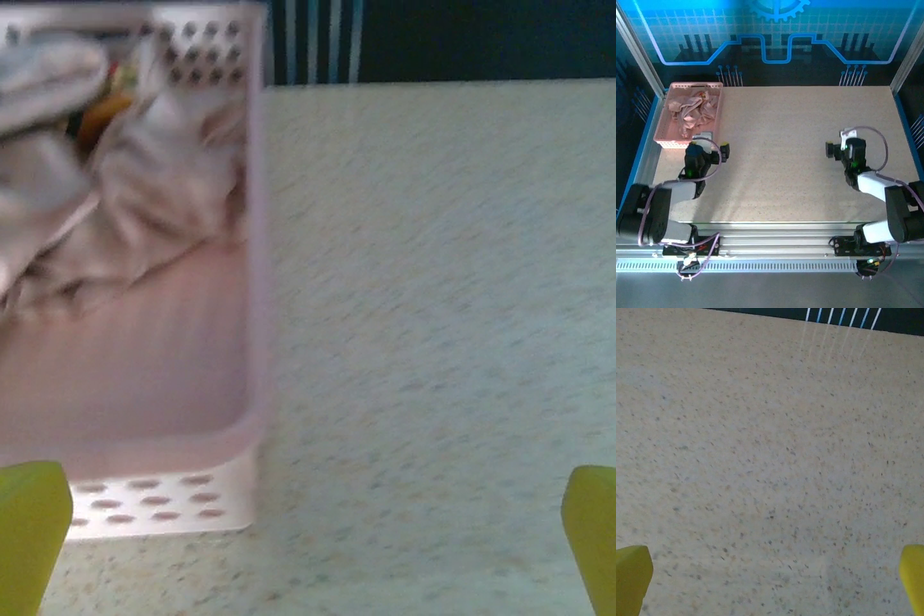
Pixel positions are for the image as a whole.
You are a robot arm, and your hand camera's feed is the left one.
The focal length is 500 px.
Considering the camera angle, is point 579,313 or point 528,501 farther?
point 579,313

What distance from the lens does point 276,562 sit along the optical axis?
177mm

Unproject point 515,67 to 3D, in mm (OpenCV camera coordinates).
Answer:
(187, -217, 446)

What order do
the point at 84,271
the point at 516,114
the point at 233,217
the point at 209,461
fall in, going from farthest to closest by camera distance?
the point at 516,114 → the point at 233,217 → the point at 84,271 → the point at 209,461

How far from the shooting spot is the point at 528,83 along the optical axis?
453mm

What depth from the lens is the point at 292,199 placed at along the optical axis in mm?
326

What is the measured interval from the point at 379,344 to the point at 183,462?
14.5 cm

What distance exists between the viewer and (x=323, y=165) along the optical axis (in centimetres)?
35.4

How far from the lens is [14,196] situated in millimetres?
203

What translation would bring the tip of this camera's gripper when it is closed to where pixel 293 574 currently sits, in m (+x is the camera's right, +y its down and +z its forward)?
(-0.006, 0.059, 0.081)

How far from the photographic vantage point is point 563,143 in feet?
1.248

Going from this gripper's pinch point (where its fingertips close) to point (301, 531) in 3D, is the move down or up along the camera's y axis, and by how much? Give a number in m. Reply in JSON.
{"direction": "down", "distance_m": 0.048}

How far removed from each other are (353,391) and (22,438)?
0.142m

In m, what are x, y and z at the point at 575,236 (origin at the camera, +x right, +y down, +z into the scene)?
(0.163, -0.043, 0.303)

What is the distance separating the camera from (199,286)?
26.9 centimetres

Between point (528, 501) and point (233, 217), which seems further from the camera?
point (233, 217)

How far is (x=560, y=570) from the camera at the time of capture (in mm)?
176

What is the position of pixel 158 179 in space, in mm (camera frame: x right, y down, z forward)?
(-74, -63, 245)

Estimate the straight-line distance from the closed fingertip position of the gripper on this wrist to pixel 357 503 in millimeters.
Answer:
108

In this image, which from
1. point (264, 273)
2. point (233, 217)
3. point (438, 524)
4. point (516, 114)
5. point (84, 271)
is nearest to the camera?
point (264, 273)

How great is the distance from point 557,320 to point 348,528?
0.154 meters

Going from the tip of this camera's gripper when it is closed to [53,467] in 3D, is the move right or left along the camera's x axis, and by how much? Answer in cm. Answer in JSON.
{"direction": "left", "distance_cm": 4.7}

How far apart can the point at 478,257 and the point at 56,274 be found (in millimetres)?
227

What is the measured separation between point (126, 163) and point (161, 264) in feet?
0.192

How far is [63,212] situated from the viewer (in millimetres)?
220

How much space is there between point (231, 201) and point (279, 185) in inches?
3.13

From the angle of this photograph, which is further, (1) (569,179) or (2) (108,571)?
(1) (569,179)
